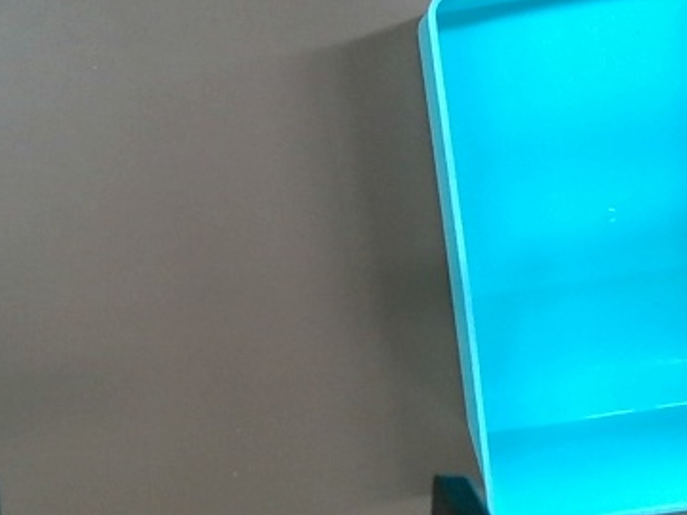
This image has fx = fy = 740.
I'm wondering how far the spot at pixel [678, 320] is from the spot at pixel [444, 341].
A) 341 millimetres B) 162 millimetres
B
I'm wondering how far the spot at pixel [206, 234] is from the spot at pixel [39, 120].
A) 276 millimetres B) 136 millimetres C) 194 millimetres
B
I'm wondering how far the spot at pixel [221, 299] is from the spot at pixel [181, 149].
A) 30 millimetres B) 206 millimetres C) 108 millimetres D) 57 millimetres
C
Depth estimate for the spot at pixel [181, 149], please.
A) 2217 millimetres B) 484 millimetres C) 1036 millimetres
B
